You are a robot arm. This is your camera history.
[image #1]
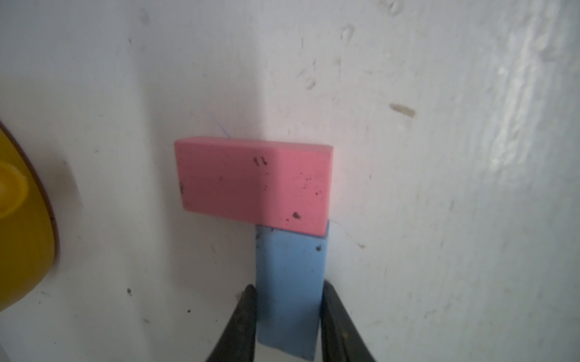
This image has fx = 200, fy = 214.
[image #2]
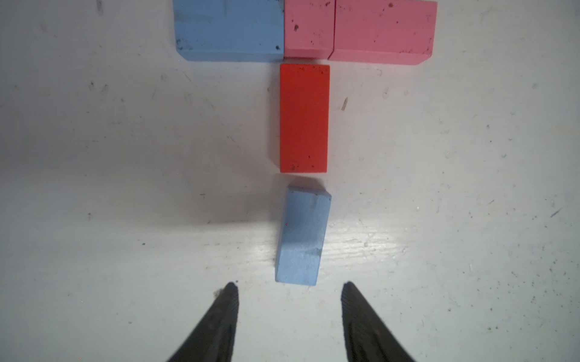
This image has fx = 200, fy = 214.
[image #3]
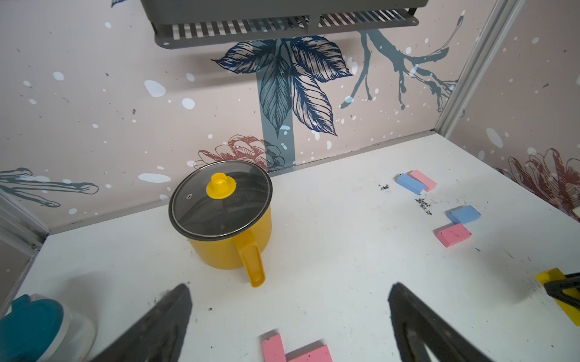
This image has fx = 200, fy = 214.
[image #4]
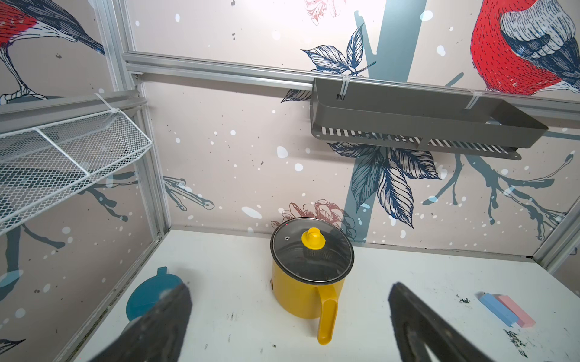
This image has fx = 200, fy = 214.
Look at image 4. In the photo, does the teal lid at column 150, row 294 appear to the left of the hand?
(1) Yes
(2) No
(1) Yes
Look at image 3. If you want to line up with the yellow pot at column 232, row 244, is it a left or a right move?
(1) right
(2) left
(2) left
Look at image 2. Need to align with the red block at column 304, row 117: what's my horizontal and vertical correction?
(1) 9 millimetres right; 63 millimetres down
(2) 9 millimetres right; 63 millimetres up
(2) 9 millimetres right; 63 millimetres up
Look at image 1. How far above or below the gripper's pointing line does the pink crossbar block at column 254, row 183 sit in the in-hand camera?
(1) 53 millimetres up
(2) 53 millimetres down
(1) 53 millimetres up
